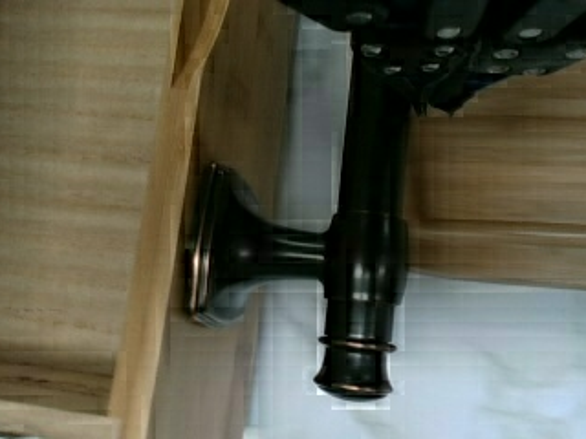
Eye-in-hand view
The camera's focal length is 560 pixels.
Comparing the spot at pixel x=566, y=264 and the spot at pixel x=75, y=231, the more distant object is the spot at pixel x=75, y=231.
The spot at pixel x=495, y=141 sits 9.3 in from the camera.
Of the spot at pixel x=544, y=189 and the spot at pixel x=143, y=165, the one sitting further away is the spot at pixel x=143, y=165.
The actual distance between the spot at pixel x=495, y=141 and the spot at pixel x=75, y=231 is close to 7.7 in.
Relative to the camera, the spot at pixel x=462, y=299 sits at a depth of 9.5 in.
